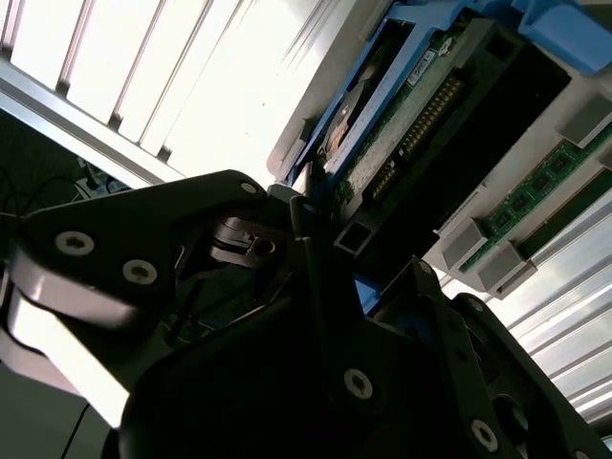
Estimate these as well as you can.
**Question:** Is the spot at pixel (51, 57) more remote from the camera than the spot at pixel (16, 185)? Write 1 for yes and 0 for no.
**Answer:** 0

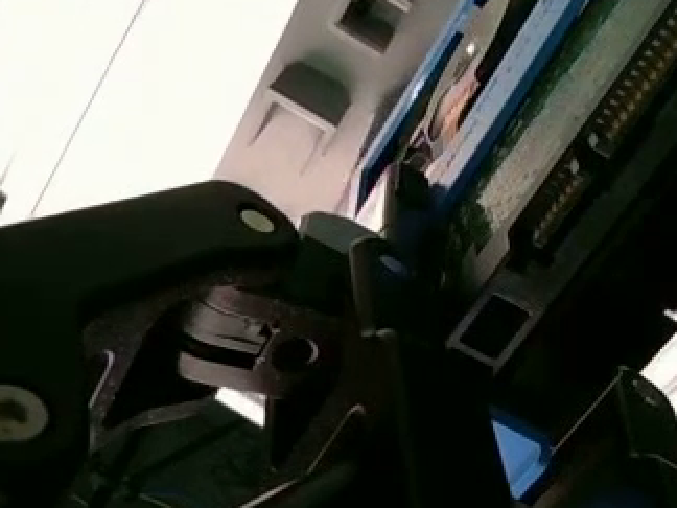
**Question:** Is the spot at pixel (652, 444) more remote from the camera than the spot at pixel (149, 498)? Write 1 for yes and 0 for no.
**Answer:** 0

